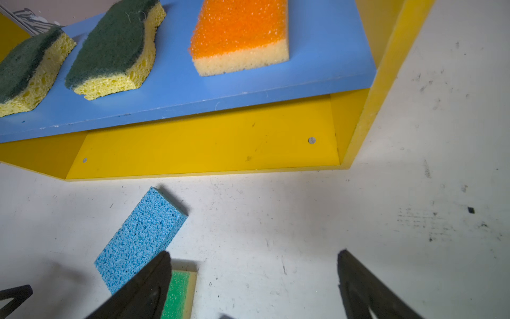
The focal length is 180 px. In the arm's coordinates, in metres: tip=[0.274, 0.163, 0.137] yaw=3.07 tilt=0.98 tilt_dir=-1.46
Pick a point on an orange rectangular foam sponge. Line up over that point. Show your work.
Orange rectangular foam sponge: pixel (239, 39)
Going straight down, the gripper lands at: (282, 256)
Error right in the image ≈ 0.003 m
Error up in the image ≈ 0.115 m
Image right, in the arm's axes = (cos(yaw), sin(yaw)) = (cos(3.07), sin(3.07)) = (-0.997, 0.072)
Image up, in the arm's axes = (-sin(yaw), cos(yaw)) = (-0.072, -0.997)
Move = error right × image right + error up × image up = 0.003 × (-0.997, 0.072) + 0.115 × (-0.072, -0.997) = (-0.011, -0.114) m
Goal = tip + move = (0.274, 0.163) + (-0.011, -0.114) = (0.263, 0.049) m
Distance to move = √((-0.011)² + (-0.114)²) = 0.115 m
Lined up before moving (within 0.02 m)? 0.115 ≥ 0.02, so no
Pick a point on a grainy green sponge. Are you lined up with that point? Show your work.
Grainy green sponge: pixel (112, 65)
Going straight down, the gripper lands at: (282, 256)
Error right in the image ≈ -0.105 m
Error up in the image ≈ 0.129 m
Image right, in the arm's axes = (cos(yaw), sin(yaw)) = (cos(3.07), sin(3.07)) = (-0.997, 0.072)
Image up, in the arm's axes = (-sin(yaw), cos(yaw)) = (-0.072, -0.997)
Move = error right × image right + error up × image up = -0.105 × (-0.997, 0.072) + 0.129 × (-0.072, -0.997) = (0.095, -0.136) m
Goal = tip + move = (0.274, 0.163) + (0.095, -0.136) = (0.369, 0.027) m
Distance to move = √(0.095² + (-0.136)²) = 0.166 m
Lined up (within 0.02 m)? 0.166 ≥ 0.02, so no
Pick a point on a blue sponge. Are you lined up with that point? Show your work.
Blue sponge: pixel (146, 234)
Going straight down, the gripper lands at: (282, 256)
Error right in the image ≈ -0.182 m
Error up in the image ≈ 0.027 m
Image right, in the arm's axes = (cos(yaw), sin(yaw)) = (cos(3.07), sin(3.07)) = (-0.997, 0.072)
Image up, in the arm's axes = (-sin(yaw), cos(yaw)) = (-0.072, -0.997)
Move = error right × image right + error up × image up = -0.182 × (-0.997, 0.072) + 0.027 × (-0.072, -0.997) = (0.180, -0.040) m
Goal = tip + move = (0.274, 0.163) + (0.180, -0.040) = (0.454, 0.123) m
Distance to move = √(0.180² + (-0.040)²) = 0.184 m
Lined up (within 0.02 m)? 0.184 ≥ 0.02, so no
